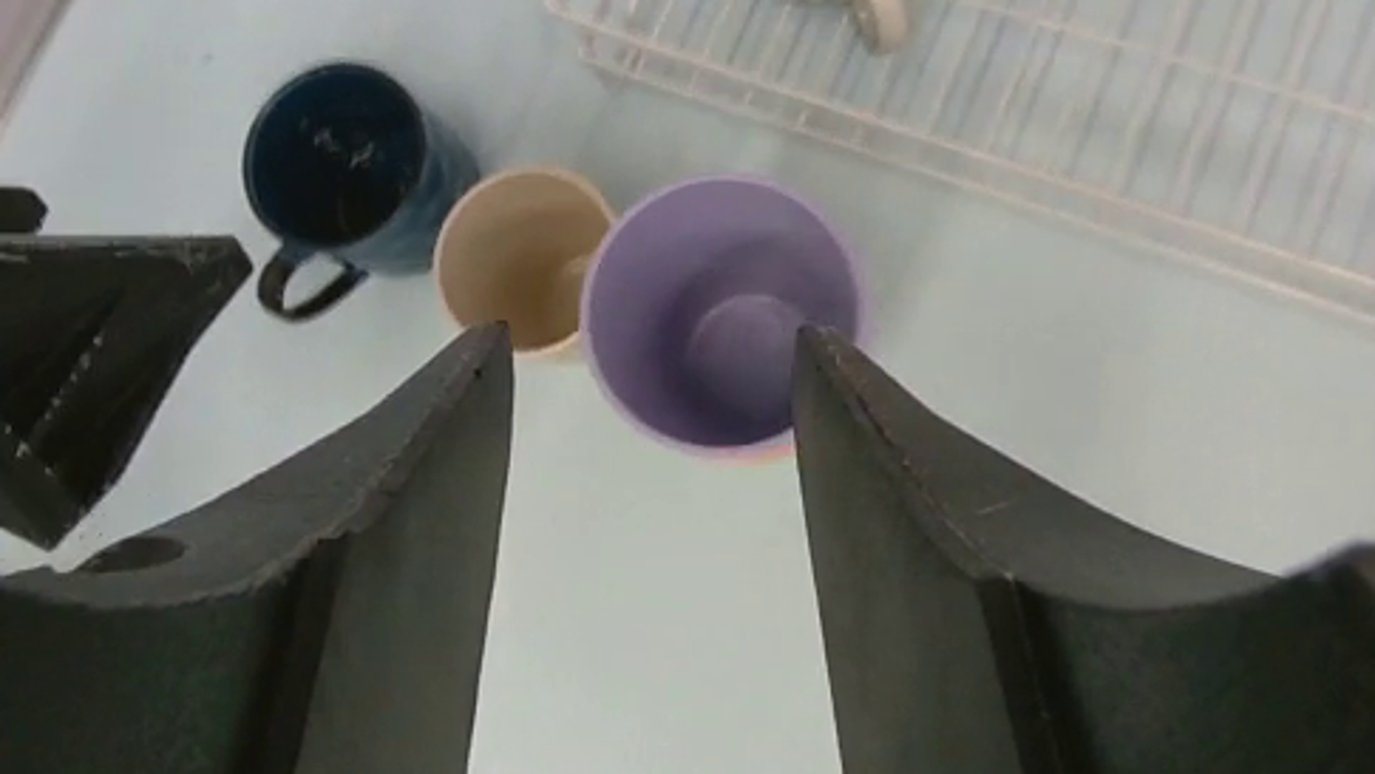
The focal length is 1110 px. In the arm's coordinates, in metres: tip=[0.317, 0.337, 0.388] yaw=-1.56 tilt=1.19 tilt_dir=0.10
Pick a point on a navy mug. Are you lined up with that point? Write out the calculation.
Navy mug: at (352, 174)
Going straight down, the gripper lands at: (843, 493)
Error right in the picture ≈ -0.238 m
Error up in the picture ≈ 0.161 m
Picture right, in the arm's axes = (cos(yaw), sin(yaw)) = (cos(-1.56), sin(-1.56)) = (0.011, -1.000)
Picture up, in the arm's axes = (-sin(yaw), cos(yaw)) = (1.000, 0.011)
Move = error right × picture right + error up × picture up = -0.238 × (0.011, -1.000) + 0.161 × (1.000, 0.011) = (0.158, 0.240) m
Goal = tip + move = (0.317, 0.337) + (0.158, 0.240) = (0.475, 0.577) m
Distance to move = √(0.158² + 0.240²) = 0.287 m
Lined up (within 0.02 m)? 0.287 ≥ 0.02, so no
